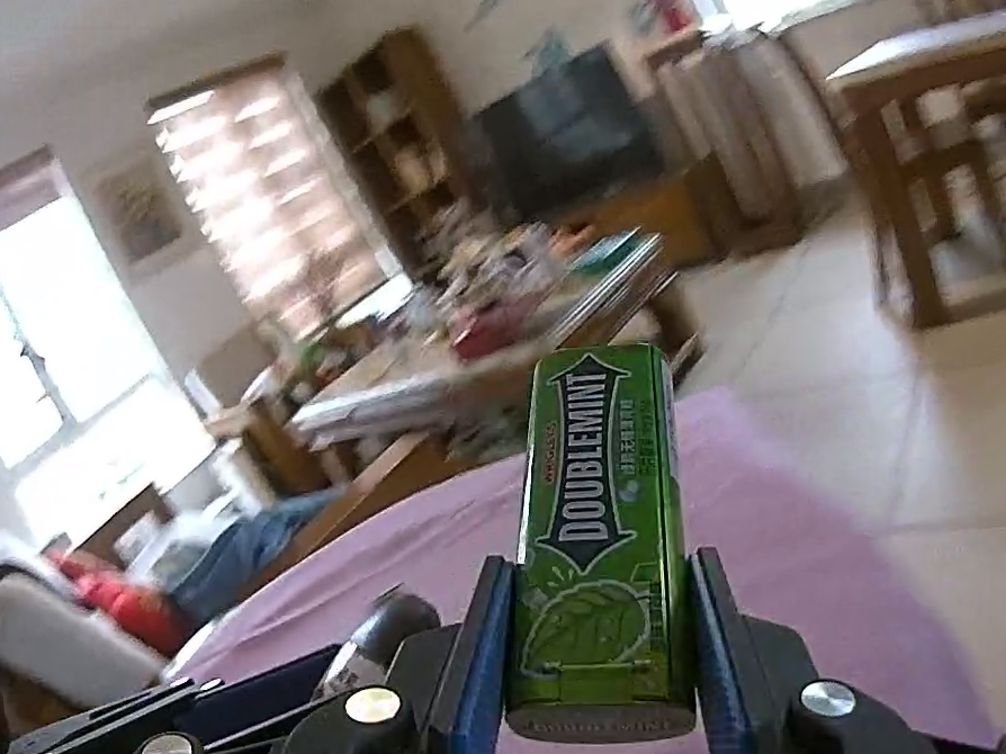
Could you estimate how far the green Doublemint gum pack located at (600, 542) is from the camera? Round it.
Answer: Somewhere near 12 cm.
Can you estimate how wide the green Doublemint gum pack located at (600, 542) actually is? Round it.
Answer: About 3 cm.
